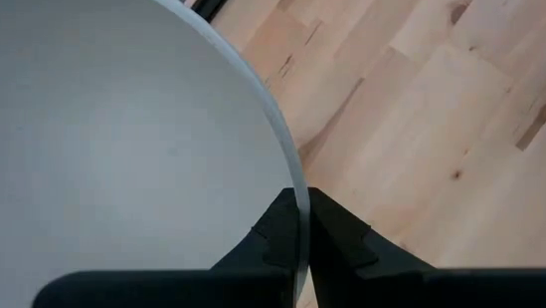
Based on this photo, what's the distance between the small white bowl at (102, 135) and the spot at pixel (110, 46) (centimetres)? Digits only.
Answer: 3.9
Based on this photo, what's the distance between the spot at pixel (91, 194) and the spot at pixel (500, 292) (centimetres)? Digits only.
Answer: 15.0
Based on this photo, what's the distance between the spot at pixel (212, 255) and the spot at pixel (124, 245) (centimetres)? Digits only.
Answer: 4.3
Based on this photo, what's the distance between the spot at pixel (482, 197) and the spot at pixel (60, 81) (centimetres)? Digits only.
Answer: 37.1
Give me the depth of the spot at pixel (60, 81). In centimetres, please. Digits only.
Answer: 12.1
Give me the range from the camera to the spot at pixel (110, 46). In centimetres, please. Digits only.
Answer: 11.1
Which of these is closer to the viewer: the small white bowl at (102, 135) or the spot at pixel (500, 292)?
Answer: spot at pixel (500, 292)
